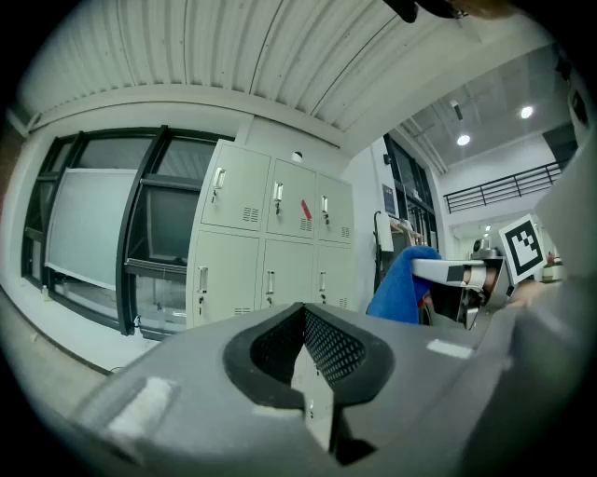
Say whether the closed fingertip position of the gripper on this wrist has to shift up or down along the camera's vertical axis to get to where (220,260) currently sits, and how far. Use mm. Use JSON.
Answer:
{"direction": "down", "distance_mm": 49}

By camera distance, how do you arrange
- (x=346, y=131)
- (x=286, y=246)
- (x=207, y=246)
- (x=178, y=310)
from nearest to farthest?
(x=207, y=246) < (x=286, y=246) < (x=178, y=310) < (x=346, y=131)

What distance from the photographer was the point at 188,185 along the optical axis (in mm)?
1097

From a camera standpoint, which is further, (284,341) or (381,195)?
(381,195)

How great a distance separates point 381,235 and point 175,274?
193.2cm

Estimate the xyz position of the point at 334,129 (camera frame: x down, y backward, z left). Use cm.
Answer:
(-134.4, -149.1, -43.1)

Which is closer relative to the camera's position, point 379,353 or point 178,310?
point 379,353

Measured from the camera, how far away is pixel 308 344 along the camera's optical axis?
0.306 ft

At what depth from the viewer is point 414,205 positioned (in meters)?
3.07

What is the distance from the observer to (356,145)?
59.61 inches

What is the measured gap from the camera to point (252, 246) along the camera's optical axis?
0.60 meters

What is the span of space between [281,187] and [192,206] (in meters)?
1.06

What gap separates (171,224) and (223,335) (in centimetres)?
158.0

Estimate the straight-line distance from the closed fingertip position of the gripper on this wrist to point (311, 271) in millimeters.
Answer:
620

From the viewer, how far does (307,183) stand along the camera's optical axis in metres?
0.78

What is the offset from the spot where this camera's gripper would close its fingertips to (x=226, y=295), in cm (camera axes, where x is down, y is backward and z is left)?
(19.7, -41.0, 31.5)

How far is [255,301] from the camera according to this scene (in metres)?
0.57

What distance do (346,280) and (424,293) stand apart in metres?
0.69

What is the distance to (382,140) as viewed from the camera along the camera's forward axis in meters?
2.28

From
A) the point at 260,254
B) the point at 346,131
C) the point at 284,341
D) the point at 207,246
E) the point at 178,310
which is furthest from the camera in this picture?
the point at 346,131

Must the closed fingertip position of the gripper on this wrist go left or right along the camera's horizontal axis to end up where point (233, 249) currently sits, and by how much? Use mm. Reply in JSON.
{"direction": "left", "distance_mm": 289}

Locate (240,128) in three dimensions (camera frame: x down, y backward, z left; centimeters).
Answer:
(-103.1, -108.9, 57.1)

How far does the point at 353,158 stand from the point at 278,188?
155.0 cm

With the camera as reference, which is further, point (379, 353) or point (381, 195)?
point (381, 195)

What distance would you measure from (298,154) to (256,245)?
2.014ft

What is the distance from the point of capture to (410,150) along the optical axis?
3.48m

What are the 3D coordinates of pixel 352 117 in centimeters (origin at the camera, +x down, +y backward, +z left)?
(-139.9, -131.7, -61.6)
